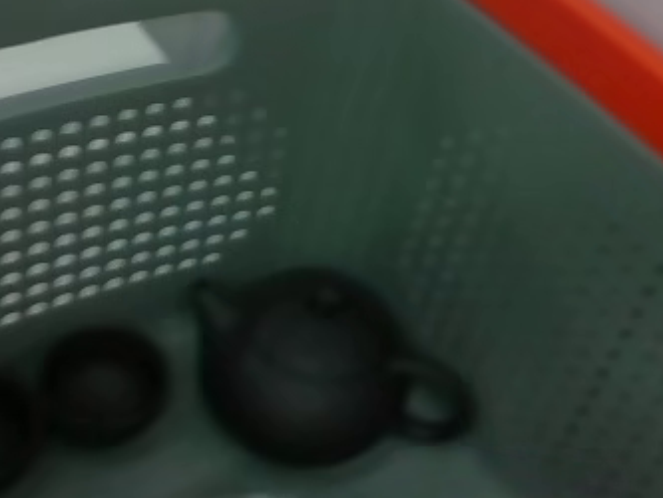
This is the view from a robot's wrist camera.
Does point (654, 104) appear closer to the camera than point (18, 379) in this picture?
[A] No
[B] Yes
B
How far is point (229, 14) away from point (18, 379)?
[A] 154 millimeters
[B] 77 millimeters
A
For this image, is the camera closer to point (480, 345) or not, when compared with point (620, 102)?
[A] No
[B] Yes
A
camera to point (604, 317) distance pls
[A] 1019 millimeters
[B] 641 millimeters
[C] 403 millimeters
C
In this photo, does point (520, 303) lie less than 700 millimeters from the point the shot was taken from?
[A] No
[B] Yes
B
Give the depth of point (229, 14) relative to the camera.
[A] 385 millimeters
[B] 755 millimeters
A
